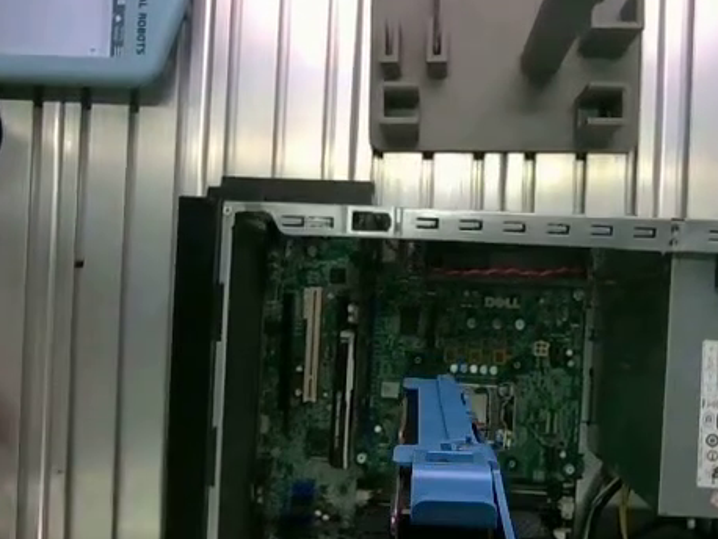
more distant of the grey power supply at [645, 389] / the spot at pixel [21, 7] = The spot at pixel [21, 7]
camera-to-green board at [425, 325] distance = 470 mm
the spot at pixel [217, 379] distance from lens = 329 mm
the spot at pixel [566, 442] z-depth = 454 mm
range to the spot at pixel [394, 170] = 496 mm
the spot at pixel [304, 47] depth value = 511 mm
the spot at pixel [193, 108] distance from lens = 519 mm
